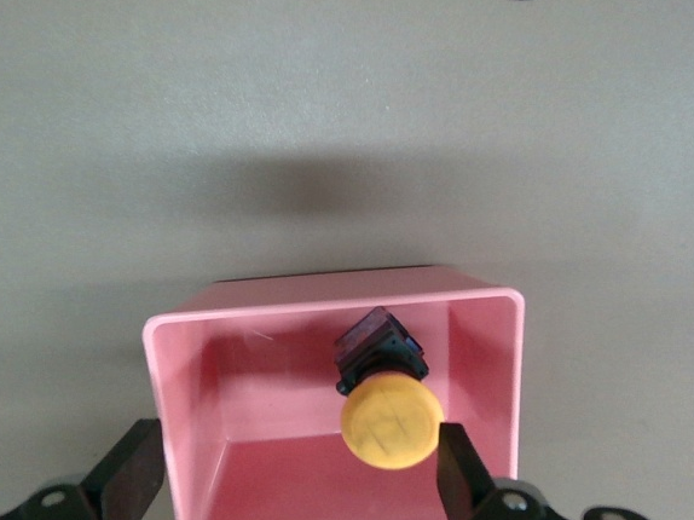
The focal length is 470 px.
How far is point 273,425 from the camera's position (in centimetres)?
26.1

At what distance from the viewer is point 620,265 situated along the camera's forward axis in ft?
0.865

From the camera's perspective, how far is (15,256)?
0.754 ft

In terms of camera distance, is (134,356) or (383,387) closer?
(383,387)

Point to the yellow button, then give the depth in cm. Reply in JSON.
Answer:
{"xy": [389, 422], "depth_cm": 17.4}

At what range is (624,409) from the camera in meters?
0.284

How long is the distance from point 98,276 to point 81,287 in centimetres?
1.1

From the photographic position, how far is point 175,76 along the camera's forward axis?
220 mm

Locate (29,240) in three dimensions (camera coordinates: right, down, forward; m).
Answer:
(-0.159, -0.010, 0.229)

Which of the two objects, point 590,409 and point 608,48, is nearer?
point 608,48

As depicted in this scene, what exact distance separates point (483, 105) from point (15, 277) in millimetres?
253

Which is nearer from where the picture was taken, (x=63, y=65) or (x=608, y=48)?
(x=63, y=65)

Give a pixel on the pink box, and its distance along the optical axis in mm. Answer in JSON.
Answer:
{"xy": [253, 455], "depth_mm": 253}

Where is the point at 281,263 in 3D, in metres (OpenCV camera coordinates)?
(-0.034, 0.002, 0.244)

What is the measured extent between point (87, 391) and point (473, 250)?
0.729 feet

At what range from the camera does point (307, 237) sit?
0.243 m

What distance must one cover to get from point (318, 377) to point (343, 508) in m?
0.067

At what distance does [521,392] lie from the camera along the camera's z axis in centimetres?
27.5

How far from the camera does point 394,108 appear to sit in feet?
0.767
